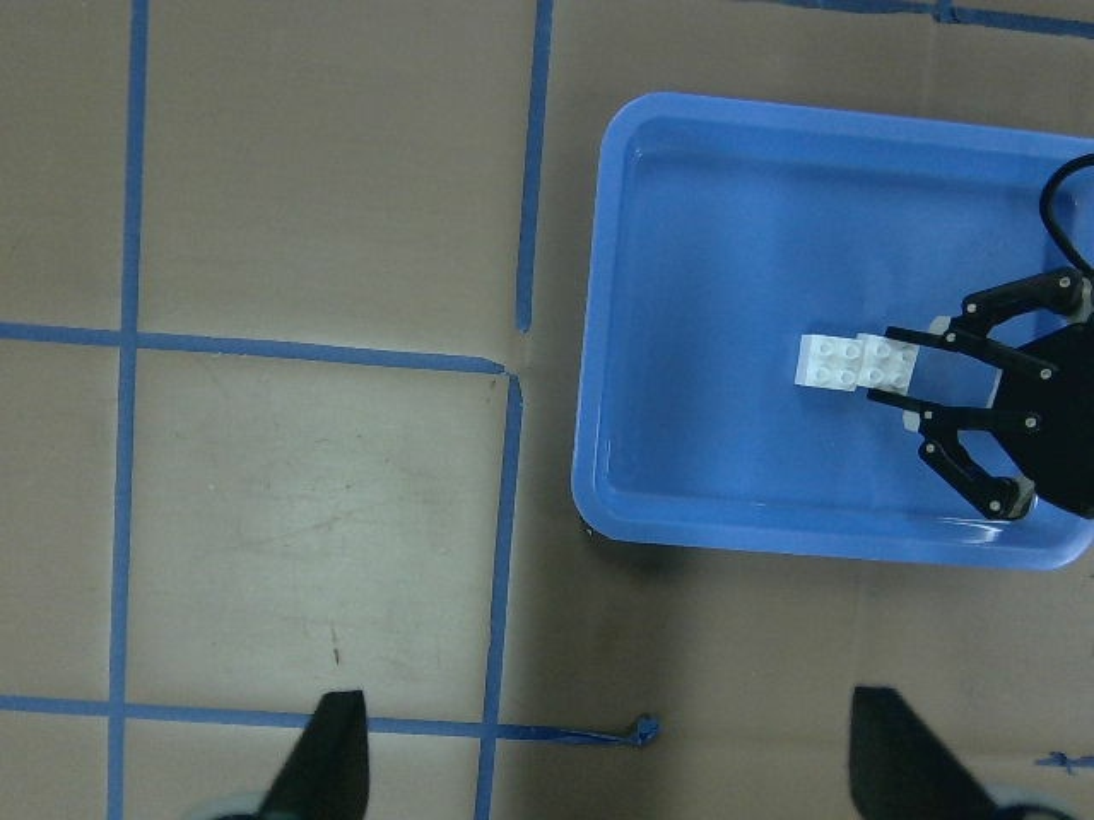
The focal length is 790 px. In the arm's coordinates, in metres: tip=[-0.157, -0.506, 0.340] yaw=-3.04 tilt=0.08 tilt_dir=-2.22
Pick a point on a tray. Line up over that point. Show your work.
Tray: at (758, 226)
Where the gripper would land: (547, 472)
Gap right in the image ≈ 0.136 m
Gap up in the image ≈ 0.153 m
Image right, in the arm's axes = (cos(yaw), sin(yaw)) = (cos(-3.04), sin(-3.04)) = (-0.995, -0.101)
Image up, in the arm's axes = (-sin(yaw), cos(yaw)) = (0.101, -0.995)
Move = gap right · image right + gap up · image up = 0.136 · (-0.995, -0.101) + 0.153 · (0.101, -0.995) = (-0.120, -0.166) m
Goal = tip + move = (-0.157, -0.506) + (-0.120, -0.166) = (-0.277, -0.672) m
Distance to move = √((-0.120)² + (-0.166)²) = 0.205 m
Lined up already (within 0.02 m)? 0.205 ≥ 0.02, so no
